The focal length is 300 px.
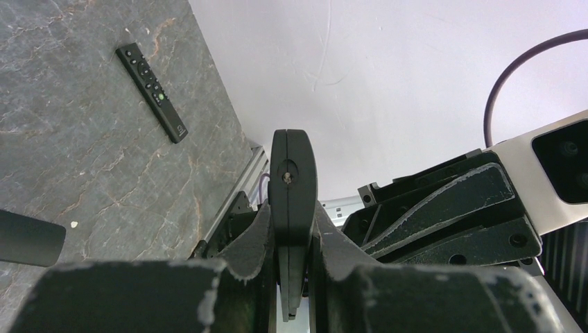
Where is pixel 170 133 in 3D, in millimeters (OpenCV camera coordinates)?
(-199, -52, 464)

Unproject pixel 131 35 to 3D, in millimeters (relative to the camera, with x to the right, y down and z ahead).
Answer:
(-246, -194, 435)

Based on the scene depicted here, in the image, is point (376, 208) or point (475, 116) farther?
point (475, 116)

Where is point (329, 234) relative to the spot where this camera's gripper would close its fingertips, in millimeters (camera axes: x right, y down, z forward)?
(12, 3, -49)

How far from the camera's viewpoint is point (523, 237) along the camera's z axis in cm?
16.0

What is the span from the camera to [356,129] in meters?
0.772

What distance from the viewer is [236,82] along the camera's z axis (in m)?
0.749

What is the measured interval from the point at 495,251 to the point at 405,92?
2.000 ft

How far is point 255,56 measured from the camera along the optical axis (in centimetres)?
71.6

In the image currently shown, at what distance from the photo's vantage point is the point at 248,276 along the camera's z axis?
0.059 meters

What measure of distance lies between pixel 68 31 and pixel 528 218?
1.538ft

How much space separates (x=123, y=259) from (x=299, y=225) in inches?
13.37

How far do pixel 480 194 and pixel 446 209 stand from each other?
0.79 inches

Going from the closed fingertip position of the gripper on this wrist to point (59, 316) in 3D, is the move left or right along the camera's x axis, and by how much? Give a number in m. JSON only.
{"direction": "left", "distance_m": 0.023}

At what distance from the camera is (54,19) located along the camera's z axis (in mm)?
328

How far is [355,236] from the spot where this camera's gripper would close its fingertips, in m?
0.071

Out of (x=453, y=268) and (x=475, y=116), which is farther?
(x=475, y=116)

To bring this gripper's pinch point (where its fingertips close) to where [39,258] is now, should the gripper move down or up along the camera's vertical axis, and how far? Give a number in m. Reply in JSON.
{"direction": "down", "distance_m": 0.062}

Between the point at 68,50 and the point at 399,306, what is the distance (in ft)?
1.421

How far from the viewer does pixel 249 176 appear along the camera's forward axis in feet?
2.336

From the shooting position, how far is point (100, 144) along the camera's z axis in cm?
34.9

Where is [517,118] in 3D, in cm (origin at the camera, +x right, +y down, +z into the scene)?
(51.9, -11.3, 70.1)

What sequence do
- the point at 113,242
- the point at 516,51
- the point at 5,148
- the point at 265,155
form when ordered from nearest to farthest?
the point at 5,148 < the point at 113,242 < the point at 516,51 < the point at 265,155

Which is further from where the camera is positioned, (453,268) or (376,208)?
(376,208)

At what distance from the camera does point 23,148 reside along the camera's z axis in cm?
27.3

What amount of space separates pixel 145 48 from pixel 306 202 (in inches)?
18.96

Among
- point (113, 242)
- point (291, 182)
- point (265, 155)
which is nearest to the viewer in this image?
point (291, 182)
